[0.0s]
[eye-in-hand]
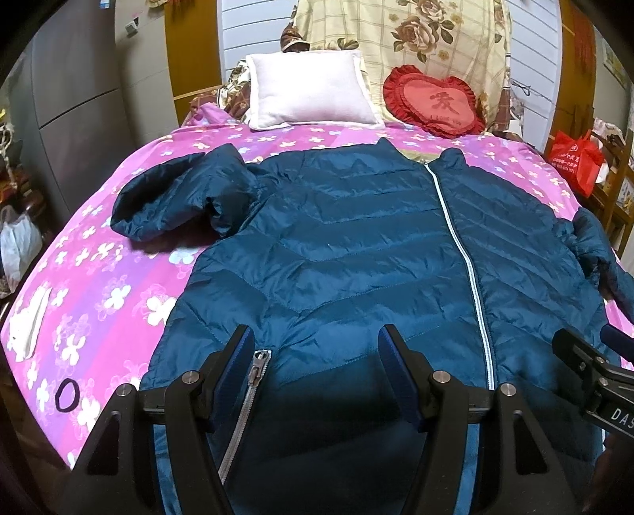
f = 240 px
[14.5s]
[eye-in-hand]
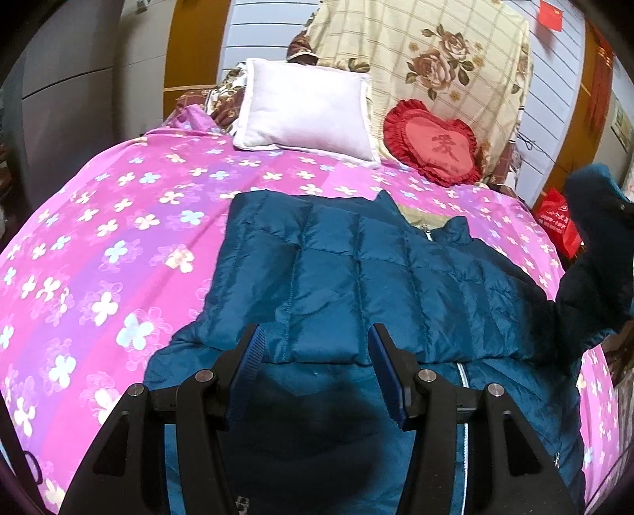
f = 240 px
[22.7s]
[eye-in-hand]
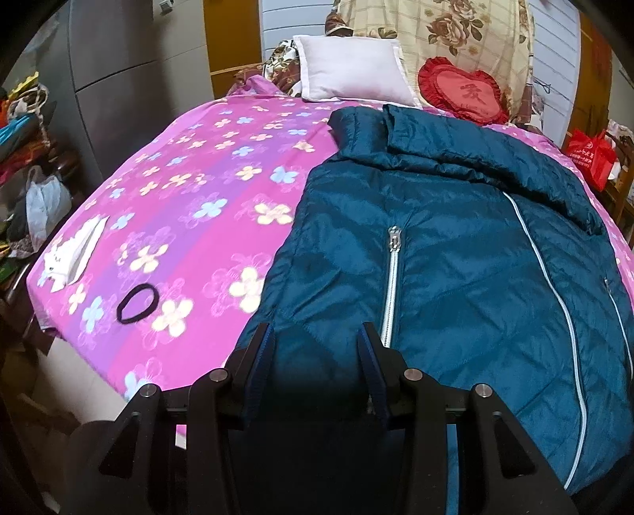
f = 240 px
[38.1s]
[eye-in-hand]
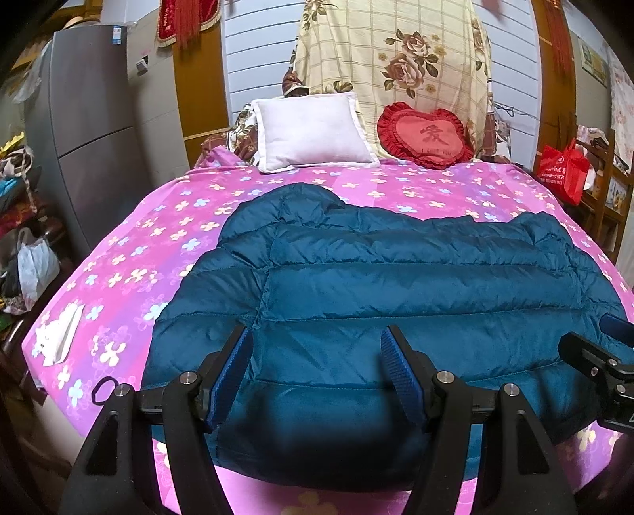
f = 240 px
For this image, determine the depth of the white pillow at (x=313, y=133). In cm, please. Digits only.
75.0
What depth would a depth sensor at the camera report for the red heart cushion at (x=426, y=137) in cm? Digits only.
86.5
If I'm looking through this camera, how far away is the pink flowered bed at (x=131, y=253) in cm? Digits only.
41.1
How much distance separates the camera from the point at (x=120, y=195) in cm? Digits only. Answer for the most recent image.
93.8
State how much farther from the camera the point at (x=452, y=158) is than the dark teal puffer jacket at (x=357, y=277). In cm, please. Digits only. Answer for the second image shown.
53.4
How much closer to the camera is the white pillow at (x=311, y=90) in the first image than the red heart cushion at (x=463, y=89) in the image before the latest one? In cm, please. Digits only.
9.1
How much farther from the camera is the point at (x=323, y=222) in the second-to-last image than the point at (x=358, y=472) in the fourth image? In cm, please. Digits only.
9.9
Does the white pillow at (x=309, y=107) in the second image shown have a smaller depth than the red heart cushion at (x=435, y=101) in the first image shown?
yep
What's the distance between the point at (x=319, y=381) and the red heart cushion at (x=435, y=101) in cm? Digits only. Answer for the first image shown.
103.4
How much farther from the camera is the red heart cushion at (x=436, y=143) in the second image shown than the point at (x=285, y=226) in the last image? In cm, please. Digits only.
51.3
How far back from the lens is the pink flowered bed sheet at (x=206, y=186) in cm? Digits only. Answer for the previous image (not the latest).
30.0
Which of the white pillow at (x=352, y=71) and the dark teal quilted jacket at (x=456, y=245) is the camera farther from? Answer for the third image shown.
white pillow
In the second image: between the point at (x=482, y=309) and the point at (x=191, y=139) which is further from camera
point at (x=191, y=139)
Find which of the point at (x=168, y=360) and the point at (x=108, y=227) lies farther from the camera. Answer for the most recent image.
point at (x=108, y=227)
